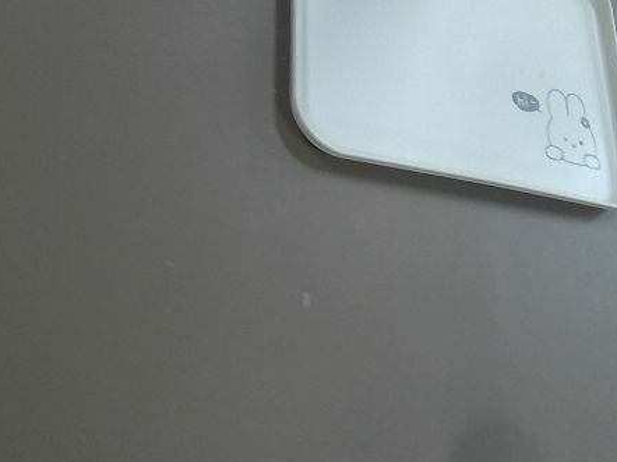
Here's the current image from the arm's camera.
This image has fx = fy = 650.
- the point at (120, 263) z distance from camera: 32.3 cm
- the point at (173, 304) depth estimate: 33.0 cm
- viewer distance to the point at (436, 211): 43.1 cm
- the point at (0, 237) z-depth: 29.9 cm
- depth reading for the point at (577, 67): 54.3 cm
